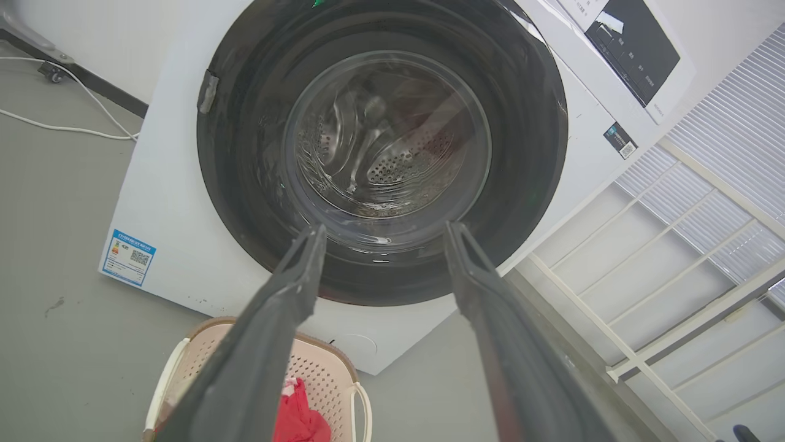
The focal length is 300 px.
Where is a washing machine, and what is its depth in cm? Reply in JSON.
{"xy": [377, 118], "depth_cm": 45.6}
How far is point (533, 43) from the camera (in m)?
0.34
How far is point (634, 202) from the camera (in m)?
1.43
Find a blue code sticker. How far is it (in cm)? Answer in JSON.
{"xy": [129, 253], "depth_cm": 49.9}
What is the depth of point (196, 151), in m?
0.42
